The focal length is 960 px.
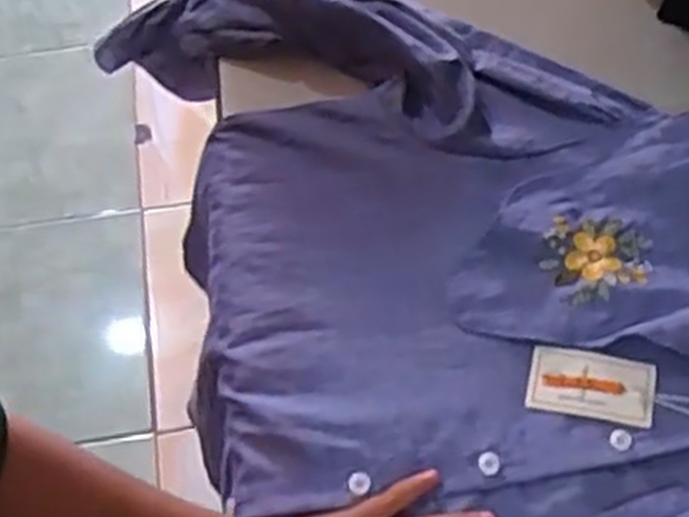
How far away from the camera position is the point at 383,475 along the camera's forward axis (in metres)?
0.599

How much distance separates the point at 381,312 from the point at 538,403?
4.82 inches

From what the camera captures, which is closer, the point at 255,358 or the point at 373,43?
the point at 255,358

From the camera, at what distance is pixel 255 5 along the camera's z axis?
2.501 ft

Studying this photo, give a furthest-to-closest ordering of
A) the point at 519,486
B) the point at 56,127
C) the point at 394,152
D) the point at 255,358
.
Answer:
the point at 56,127, the point at 394,152, the point at 255,358, the point at 519,486

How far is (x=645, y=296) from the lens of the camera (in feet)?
2.088

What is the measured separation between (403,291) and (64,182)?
1.090 m

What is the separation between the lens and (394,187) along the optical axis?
708 mm

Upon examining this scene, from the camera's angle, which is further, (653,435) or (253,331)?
(253,331)

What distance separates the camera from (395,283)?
67.1 cm

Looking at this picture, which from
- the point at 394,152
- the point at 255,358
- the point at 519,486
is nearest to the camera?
the point at 519,486

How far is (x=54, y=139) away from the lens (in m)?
1.731

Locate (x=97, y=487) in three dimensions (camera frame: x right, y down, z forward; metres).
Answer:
(-0.117, 0.108, 0.463)

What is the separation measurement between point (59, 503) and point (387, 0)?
480 mm

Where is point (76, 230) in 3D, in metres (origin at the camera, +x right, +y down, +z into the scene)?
(-0.439, -0.047, 1.602)

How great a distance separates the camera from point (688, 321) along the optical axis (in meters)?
0.617

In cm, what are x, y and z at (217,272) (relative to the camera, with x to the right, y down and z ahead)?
(-9.1, 1.0, 69.6)

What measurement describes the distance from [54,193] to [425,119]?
40.83 inches

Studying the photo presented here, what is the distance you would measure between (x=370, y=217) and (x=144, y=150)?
1.078 m

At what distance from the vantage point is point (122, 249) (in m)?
1.606

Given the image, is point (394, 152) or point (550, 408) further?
point (394, 152)

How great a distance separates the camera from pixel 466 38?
0.782 metres

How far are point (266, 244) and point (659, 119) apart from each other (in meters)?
0.303
